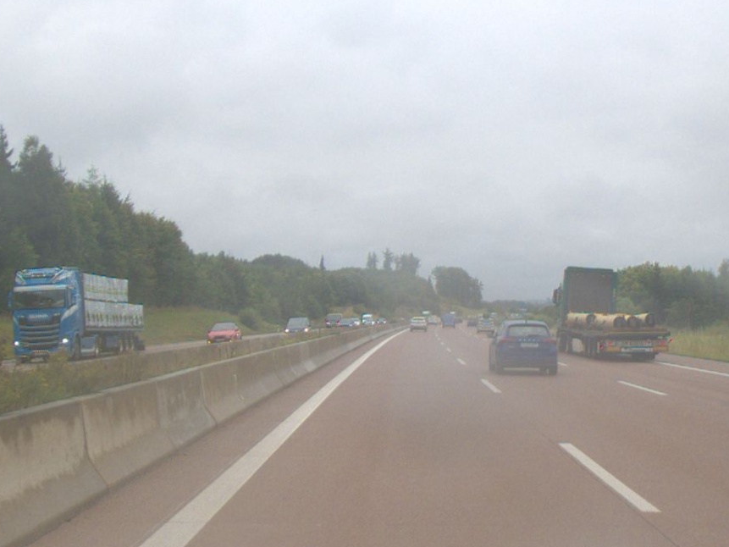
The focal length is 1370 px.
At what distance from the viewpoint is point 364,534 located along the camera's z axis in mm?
9843

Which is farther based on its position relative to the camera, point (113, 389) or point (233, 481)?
point (113, 389)

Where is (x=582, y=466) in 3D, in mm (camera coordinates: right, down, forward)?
(2290, 1937, 14221)

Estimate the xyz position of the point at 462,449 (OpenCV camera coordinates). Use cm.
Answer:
(116, 198, 1604)

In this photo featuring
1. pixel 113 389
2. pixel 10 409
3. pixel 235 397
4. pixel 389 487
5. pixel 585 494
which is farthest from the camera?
pixel 235 397

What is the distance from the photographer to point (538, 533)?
9818mm

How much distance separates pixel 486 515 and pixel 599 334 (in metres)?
41.9

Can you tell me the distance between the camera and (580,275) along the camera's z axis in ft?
207

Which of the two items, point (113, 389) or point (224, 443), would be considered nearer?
point (113, 389)

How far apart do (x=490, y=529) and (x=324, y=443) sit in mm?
7048

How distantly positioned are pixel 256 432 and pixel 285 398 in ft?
25.3

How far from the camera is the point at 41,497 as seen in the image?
10017 millimetres

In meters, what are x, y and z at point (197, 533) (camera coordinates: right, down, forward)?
(-1.19, 1.77, 9.82)

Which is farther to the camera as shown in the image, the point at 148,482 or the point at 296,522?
the point at 148,482

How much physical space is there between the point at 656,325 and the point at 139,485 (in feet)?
129

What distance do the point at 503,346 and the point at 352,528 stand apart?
26.8 metres

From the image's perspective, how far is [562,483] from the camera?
12.9m

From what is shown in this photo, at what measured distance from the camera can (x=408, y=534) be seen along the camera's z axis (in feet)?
32.0

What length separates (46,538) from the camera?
372 inches

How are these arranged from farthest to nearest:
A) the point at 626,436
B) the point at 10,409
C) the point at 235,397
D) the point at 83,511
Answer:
the point at 235,397 > the point at 626,436 > the point at 83,511 > the point at 10,409

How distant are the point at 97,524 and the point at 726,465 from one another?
7330 mm

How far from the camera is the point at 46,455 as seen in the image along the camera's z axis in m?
10.5

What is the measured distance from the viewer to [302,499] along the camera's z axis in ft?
38.3
